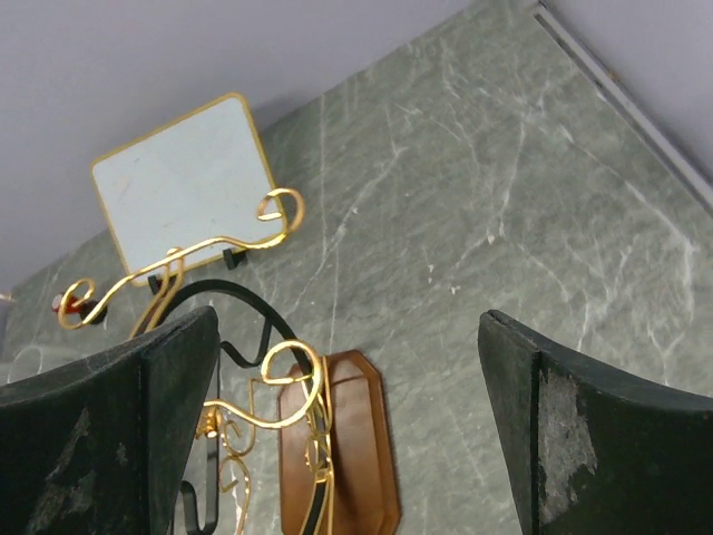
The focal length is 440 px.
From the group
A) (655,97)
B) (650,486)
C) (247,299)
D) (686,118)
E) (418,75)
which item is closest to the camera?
(650,486)

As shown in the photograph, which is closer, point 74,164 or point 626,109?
point 626,109

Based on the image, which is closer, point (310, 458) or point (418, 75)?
point (310, 458)

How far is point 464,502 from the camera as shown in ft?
1.39

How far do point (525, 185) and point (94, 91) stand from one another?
1.993ft

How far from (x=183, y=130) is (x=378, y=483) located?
1.757ft

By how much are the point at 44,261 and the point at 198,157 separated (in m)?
0.50

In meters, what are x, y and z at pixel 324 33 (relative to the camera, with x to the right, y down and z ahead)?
(-0.060, -0.344, 0.651)

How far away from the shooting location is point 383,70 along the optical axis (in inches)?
27.48

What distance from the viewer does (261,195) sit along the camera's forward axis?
619 millimetres

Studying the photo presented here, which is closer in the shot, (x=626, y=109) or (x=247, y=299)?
(x=247, y=299)

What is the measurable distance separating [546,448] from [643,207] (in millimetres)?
452

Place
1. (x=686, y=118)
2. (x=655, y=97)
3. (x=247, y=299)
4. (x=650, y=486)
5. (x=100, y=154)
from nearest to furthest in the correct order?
(x=650, y=486)
(x=247, y=299)
(x=686, y=118)
(x=655, y=97)
(x=100, y=154)

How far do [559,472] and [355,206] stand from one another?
0.54m

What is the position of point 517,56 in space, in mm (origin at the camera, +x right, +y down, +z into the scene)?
(211, -288, 602)

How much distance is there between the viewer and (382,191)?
607mm

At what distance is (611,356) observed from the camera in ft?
1.37

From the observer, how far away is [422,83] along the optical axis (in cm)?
65.4

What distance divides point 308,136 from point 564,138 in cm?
38.6

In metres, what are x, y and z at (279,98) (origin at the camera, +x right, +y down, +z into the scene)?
(-0.142, -0.274, 0.722)

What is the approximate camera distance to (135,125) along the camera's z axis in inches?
26.95

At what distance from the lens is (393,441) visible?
471 mm

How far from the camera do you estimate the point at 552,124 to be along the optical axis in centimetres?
54.0
